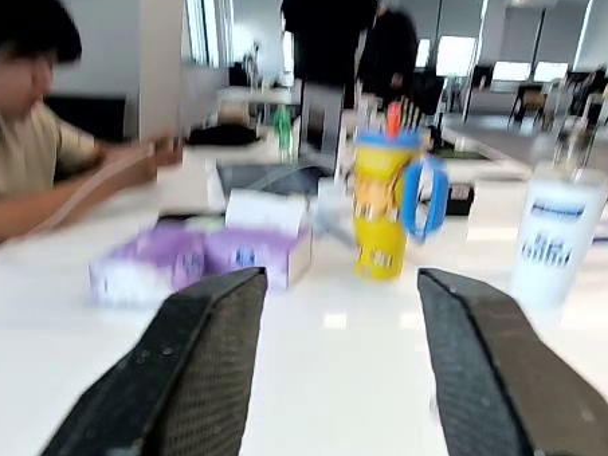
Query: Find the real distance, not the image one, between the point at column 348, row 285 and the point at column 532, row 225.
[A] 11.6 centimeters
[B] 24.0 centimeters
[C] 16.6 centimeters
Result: B
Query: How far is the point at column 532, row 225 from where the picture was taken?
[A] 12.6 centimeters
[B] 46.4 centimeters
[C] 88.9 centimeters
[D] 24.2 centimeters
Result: B
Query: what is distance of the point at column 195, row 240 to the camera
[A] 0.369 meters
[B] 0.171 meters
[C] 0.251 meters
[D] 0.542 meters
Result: D
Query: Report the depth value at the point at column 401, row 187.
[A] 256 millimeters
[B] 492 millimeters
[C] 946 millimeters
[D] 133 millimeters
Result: B
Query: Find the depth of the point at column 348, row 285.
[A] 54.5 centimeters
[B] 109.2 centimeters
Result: A
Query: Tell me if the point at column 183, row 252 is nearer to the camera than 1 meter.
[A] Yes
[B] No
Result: A
